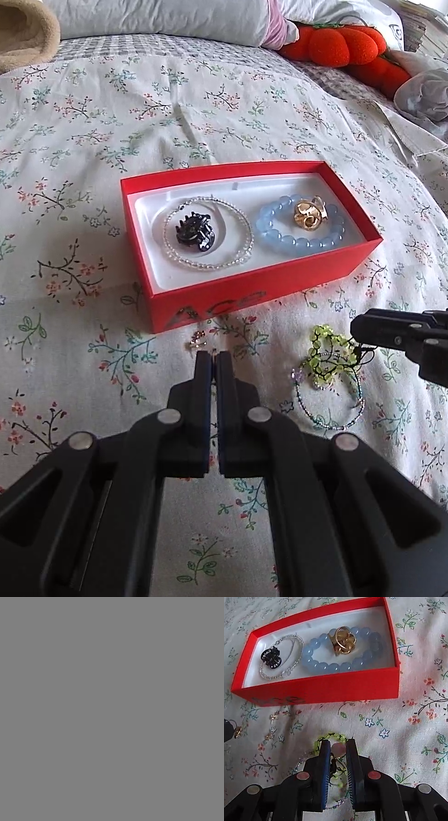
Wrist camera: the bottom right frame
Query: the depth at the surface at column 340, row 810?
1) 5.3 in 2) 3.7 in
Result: 1
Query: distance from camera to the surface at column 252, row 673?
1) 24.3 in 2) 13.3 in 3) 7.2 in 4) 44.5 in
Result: 3
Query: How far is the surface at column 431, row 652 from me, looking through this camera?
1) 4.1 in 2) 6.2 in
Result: 2
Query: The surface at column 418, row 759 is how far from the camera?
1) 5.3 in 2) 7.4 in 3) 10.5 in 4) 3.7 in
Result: 1
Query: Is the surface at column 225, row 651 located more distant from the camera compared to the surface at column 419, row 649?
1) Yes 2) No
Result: 1
